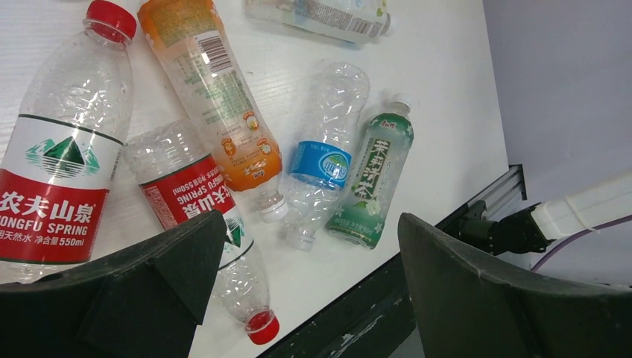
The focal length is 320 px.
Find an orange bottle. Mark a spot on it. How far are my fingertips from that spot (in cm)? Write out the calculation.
Where the fingertips would meet: pixel (310, 218), depth: about 14.9 cm
Orange bottle: pixel (180, 22), depth: about 25.8 cm
Forward = object depth - fingertip depth = 25.8 - 14.9 = 10.9 cm
Right of the fingertips: about -10.8 cm
Down from the fingertips: about -14.5 cm
Total distance = sqrt(forward^2 + right^2 + down^2) = sqrt(10.9^2 + (-10.8)^2 + (-14.5)^2) = 21.1 cm
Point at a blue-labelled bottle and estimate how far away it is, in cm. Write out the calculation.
Position in the image: (321, 164)
Edges: (299, 248), (349, 64)
Size in the image = sqrt((349 - 299)^2 + (248 - 64)^2) = 191 px
Physical size: about 21.9 cm
Distance = focal length * physical size / size in the image = 320 * 21.9 / 191 = 36.7 cm
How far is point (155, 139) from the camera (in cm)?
25.6
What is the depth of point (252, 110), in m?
0.30
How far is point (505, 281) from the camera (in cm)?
7.1
